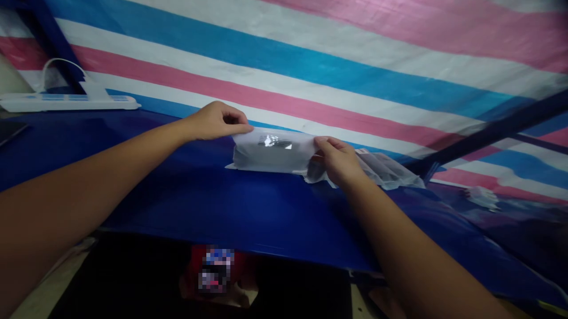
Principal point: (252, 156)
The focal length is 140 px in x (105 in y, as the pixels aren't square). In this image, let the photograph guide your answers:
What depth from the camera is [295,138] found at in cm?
28.0

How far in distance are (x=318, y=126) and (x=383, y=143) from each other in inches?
9.51

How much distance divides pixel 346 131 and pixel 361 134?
0.052 m

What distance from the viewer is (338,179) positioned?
0.252 meters

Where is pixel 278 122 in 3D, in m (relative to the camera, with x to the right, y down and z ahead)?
(0.087, -0.151, 0.469)

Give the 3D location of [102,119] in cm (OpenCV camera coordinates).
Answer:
(-42.6, -13.9, 39.5)

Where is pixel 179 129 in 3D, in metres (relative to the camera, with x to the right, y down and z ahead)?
(-0.106, -0.052, 0.201)

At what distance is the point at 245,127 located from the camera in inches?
9.42

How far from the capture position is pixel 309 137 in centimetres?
28.5

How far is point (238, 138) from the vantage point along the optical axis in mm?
264

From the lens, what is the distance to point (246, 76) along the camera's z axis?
37.4 centimetres

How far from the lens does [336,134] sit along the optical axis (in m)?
0.470

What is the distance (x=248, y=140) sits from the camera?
0.859 ft

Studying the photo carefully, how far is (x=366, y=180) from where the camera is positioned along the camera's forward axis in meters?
0.228
